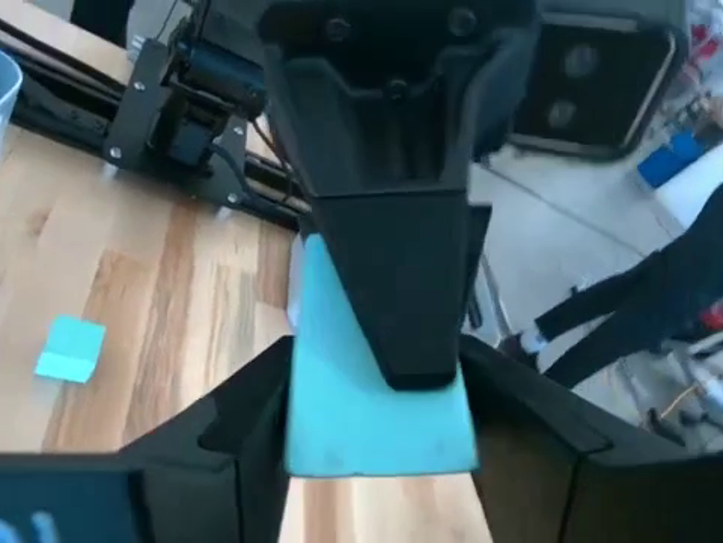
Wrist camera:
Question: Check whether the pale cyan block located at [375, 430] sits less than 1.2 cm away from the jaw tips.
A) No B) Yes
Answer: A

